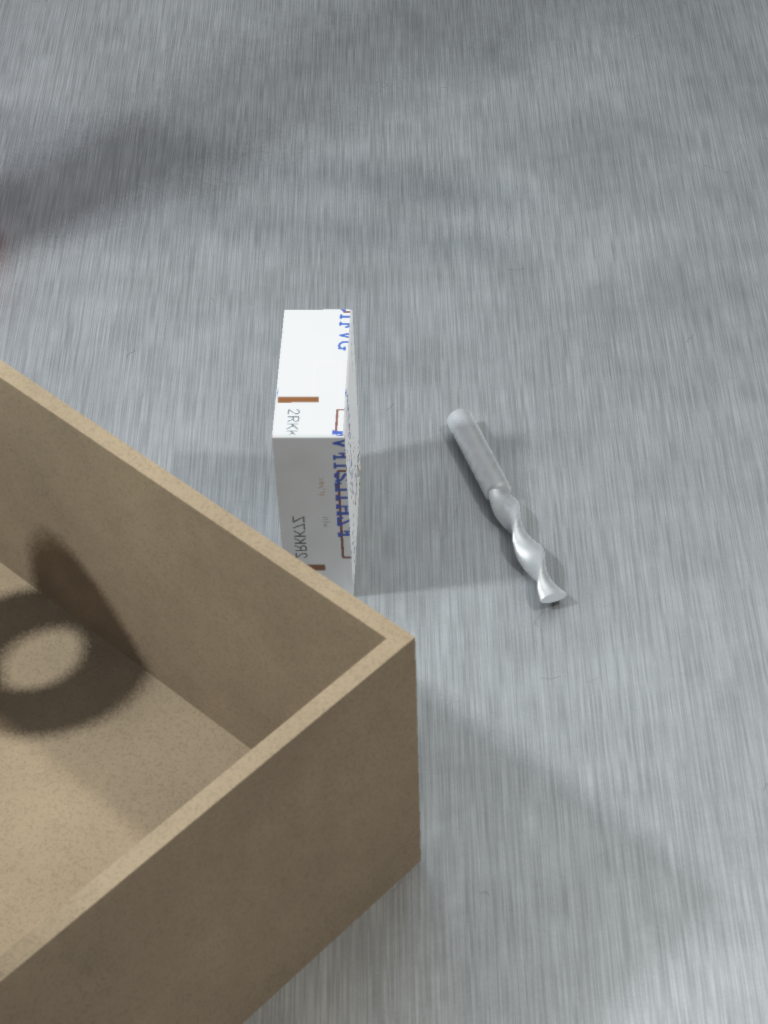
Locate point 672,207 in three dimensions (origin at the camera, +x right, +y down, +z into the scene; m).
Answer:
(0.141, -0.149, 1.015)

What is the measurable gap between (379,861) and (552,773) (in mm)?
86

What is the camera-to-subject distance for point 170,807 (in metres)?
0.760

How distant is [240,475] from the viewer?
2.915 ft

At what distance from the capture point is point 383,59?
111.7 centimetres

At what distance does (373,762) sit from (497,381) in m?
0.291

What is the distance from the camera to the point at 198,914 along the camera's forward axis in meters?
0.639

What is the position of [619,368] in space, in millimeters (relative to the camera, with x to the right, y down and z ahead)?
(106, -64, 931)

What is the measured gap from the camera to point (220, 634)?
74.3 cm

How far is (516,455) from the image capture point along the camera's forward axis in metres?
0.893

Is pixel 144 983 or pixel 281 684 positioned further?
pixel 281 684

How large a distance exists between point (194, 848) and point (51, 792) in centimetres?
16.2

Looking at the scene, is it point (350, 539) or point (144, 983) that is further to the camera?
point (350, 539)

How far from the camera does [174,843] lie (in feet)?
1.994

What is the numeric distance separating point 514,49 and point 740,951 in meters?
0.574

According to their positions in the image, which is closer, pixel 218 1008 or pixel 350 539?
pixel 218 1008

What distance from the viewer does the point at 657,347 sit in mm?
941
